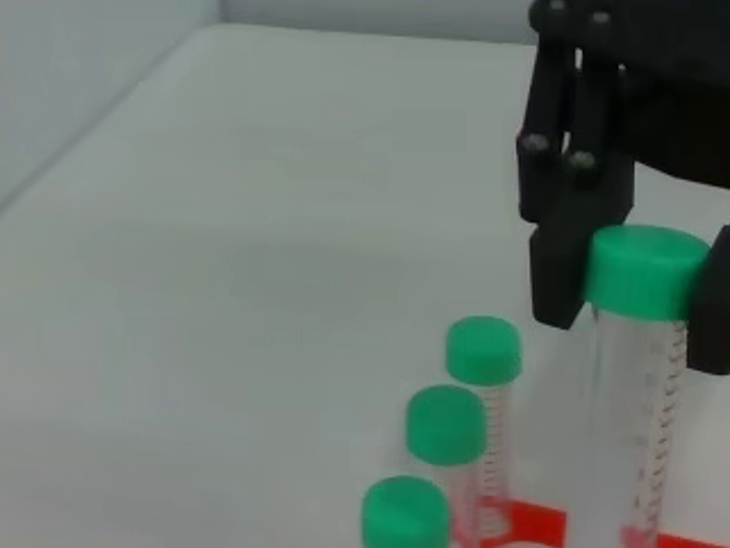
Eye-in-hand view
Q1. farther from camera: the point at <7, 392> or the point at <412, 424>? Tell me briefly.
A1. Probably the point at <7, 392>.

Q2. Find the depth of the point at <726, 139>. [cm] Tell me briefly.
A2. 27.6 cm, roughly.

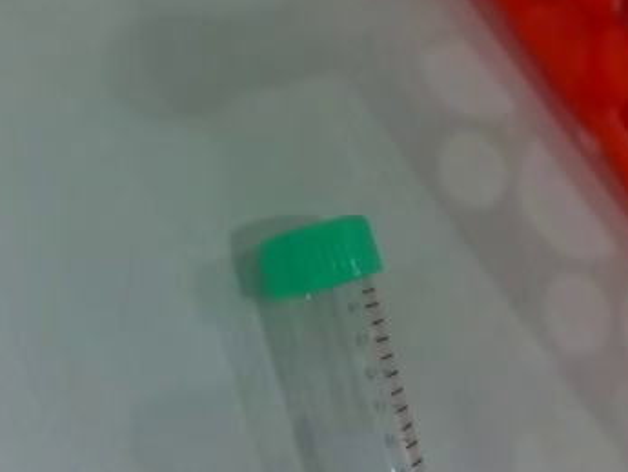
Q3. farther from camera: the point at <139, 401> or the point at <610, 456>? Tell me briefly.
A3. Probably the point at <610, 456>.

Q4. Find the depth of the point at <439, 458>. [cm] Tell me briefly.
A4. 20.7 cm, roughly.

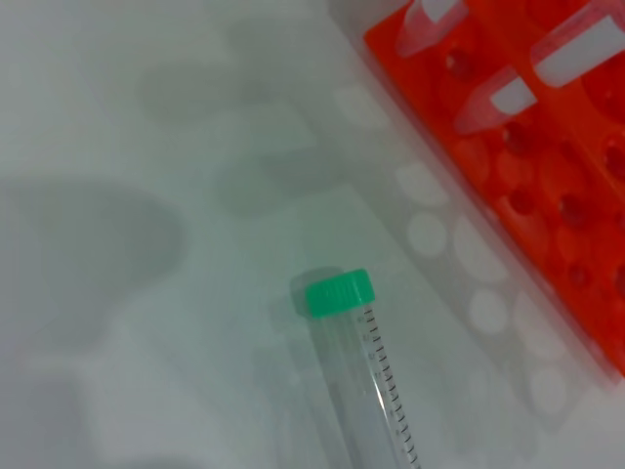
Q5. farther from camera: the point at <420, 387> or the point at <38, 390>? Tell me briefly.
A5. Probably the point at <420, 387>.

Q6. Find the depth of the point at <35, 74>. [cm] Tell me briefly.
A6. 17.0 cm, roughly.

